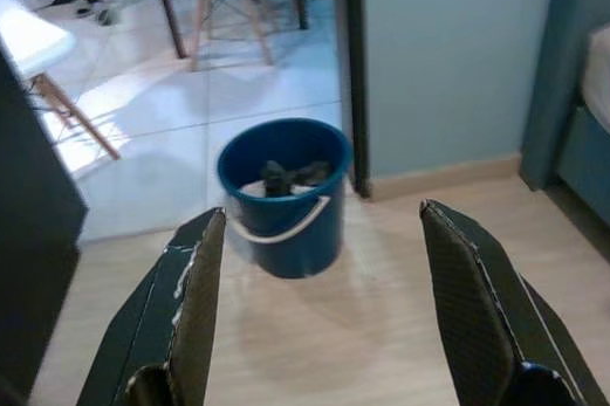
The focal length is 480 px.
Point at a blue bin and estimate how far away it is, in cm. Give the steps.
Pixel: (294, 232)
Edge pixels: (226, 191), (343, 203)
Span in the image = sqrt((343 - 226)^2 + (203 - 191)^2) = 118 px
Physical span: about 23.5 cm
Distance = focal length * physical span / span in the image = 480 * 23.5 / 118 = 95.6 cm
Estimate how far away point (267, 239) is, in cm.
97.6
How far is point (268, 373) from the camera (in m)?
0.869
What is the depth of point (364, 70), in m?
1.008
